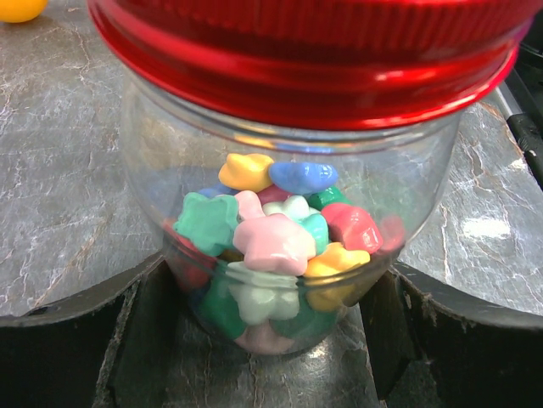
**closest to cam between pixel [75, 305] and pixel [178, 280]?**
Pixel [75, 305].

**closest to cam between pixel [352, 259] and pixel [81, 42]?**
Pixel [352, 259].

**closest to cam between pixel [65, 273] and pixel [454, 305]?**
Pixel [454, 305].

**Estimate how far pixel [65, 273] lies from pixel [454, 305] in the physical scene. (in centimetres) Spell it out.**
Fifteen centimetres.

